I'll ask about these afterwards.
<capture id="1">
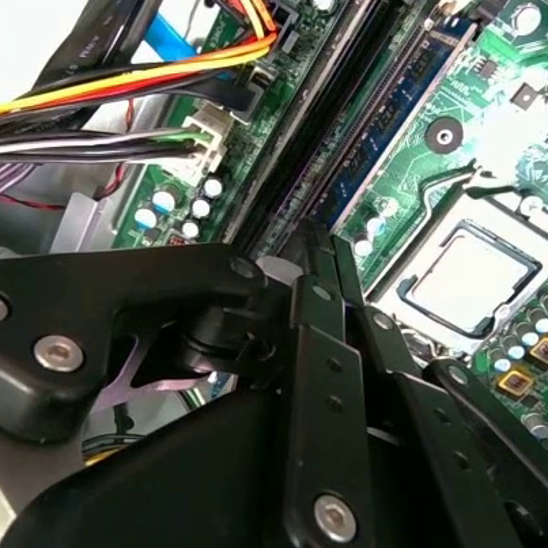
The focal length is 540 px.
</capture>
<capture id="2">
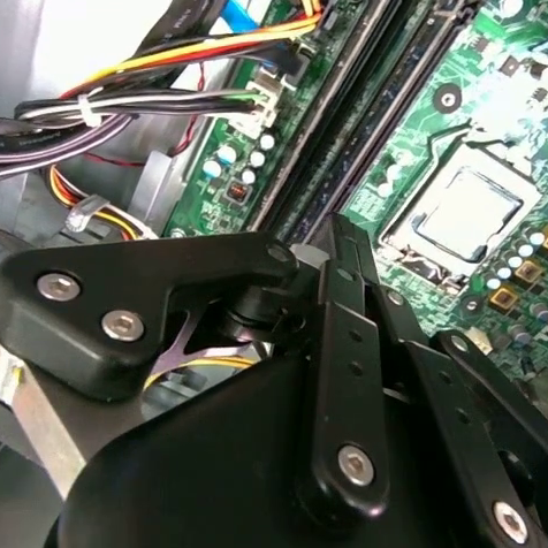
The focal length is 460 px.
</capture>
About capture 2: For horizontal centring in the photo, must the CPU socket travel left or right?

Left.

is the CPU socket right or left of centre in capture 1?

Right.

